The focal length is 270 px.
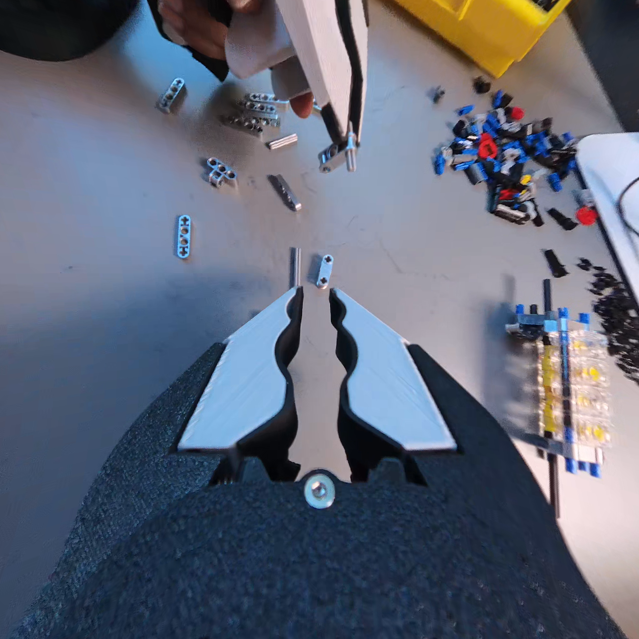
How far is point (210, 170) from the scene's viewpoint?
0.198 m

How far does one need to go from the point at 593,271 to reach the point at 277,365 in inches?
11.06

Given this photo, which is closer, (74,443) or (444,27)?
(74,443)

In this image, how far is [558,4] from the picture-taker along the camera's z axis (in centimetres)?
19.8

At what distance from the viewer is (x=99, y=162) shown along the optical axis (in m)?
0.188

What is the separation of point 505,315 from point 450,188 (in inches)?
4.40

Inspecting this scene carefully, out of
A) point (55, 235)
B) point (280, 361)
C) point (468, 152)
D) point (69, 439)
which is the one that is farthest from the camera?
point (468, 152)

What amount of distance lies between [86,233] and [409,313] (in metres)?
0.226

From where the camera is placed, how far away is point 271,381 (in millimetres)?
81

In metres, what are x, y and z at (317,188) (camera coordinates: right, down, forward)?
(-0.002, -0.101, 0.207)

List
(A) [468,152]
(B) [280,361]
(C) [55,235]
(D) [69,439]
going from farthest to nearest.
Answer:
(A) [468,152] > (C) [55,235] > (D) [69,439] > (B) [280,361]

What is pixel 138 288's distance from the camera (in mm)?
174

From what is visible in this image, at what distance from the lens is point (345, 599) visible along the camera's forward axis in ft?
0.130

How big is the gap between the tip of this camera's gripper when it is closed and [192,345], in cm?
8.8

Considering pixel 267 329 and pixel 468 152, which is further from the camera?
pixel 468 152

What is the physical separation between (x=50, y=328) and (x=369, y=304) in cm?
20.1

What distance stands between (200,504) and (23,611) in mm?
187

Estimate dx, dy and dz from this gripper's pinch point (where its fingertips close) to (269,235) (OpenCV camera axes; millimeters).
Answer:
(-36, -46, 41)

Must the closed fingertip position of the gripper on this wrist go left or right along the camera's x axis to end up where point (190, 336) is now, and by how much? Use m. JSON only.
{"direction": "left", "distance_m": 0.083}

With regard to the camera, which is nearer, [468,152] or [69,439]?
[69,439]

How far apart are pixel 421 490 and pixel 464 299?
7.13 inches

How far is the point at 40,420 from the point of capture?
0.496ft

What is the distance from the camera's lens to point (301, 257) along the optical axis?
0.193 meters

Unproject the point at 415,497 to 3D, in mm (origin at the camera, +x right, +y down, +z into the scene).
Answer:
(18, 34, 51)

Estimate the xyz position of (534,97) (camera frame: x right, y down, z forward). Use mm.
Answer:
(207, -214, 258)

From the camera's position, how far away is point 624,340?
208 millimetres

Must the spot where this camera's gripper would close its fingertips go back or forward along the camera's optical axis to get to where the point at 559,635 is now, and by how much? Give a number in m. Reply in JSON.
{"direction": "back", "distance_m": 0.116}
